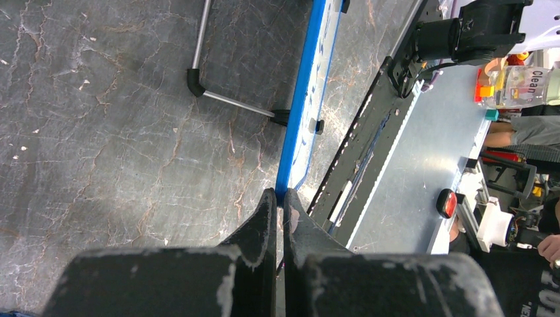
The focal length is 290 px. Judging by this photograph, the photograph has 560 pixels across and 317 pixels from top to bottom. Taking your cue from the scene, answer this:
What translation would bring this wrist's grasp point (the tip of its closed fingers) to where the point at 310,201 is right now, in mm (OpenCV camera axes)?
(38, 40, 247)

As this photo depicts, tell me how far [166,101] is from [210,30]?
79 mm

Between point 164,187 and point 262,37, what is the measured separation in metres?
0.180

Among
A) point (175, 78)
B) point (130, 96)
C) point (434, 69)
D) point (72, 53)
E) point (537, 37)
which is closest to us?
point (72, 53)

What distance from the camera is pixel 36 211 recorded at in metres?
0.202

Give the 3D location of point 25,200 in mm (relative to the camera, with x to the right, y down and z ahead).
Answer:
(-181, 28, 197)

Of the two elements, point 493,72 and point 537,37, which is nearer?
point 537,37

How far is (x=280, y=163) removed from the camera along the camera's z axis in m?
0.135

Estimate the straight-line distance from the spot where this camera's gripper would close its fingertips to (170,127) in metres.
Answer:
0.152

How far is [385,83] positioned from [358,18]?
0.118m

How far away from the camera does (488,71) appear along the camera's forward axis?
76.3 cm

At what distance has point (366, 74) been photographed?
1.409 feet

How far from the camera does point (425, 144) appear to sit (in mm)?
608

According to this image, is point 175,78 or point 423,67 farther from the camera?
point 423,67

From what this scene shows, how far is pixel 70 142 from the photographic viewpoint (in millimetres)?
208

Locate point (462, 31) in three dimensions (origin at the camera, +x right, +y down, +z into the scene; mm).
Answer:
(263, -189, 417)

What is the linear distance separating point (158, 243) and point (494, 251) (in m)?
1.163

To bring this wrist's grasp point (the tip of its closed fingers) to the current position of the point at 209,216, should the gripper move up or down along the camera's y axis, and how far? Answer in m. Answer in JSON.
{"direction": "down", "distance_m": 0.040}

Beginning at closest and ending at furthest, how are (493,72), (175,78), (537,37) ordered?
(175,78), (537,37), (493,72)

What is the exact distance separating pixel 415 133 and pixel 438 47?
169mm

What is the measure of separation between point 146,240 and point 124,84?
13.6 centimetres

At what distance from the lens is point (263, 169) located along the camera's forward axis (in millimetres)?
331

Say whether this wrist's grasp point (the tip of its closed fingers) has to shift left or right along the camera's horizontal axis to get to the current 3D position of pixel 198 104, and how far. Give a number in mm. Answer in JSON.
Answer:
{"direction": "left", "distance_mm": 78}

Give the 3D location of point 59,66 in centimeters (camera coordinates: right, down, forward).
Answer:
(-15.7, -6.5, 19.7)

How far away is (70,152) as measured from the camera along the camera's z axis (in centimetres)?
20.9

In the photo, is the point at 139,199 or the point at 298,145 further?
the point at 139,199

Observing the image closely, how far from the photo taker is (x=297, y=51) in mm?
332
